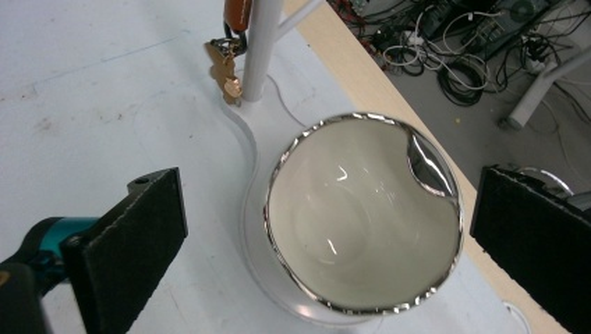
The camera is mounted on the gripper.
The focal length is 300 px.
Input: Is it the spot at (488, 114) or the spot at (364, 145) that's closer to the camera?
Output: the spot at (364, 145)
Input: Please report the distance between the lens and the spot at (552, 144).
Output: 1.32 metres
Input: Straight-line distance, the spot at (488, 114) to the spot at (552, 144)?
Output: 0.33 metres
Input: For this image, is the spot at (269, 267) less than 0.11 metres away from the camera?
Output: no
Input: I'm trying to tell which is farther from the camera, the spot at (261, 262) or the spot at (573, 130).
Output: the spot at (573, 130)
